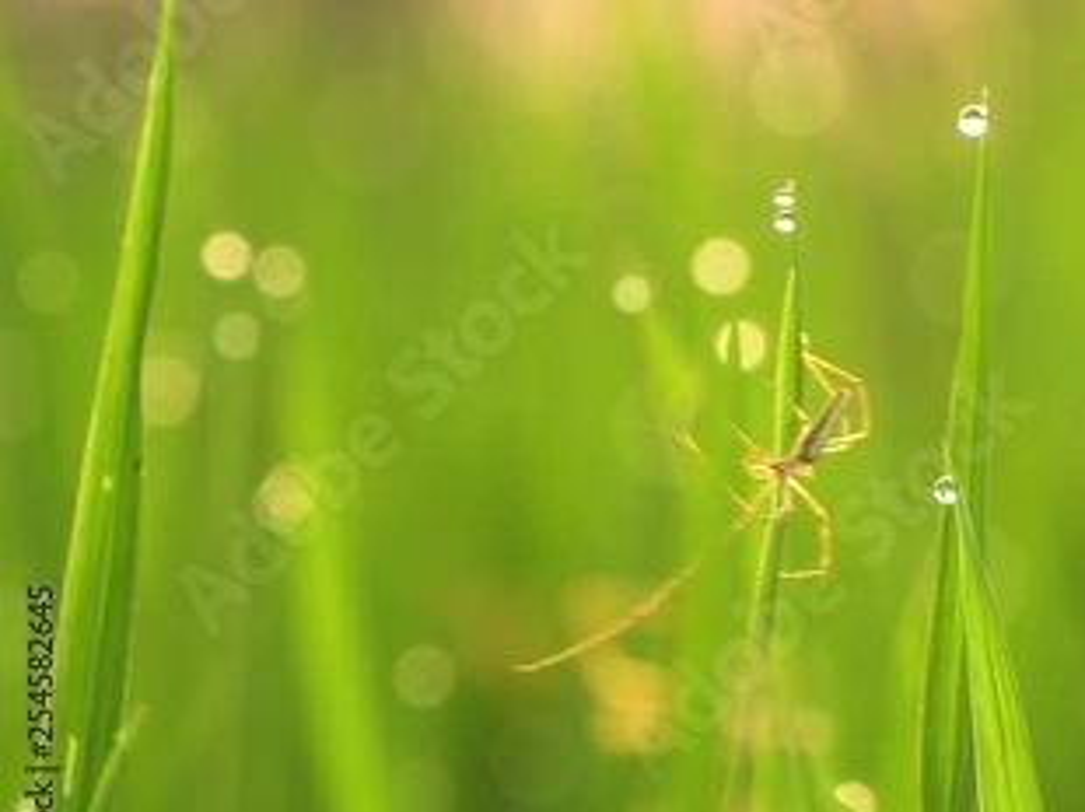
the depth at the spider near <768, 495>? 25.0 cm
the depth at the spot at <404, 558>? 27.0 cm
the depth at the spot at <208, 260>? 28.7 cm
the depth at the spot at <1030, 519>? 26.9 cm
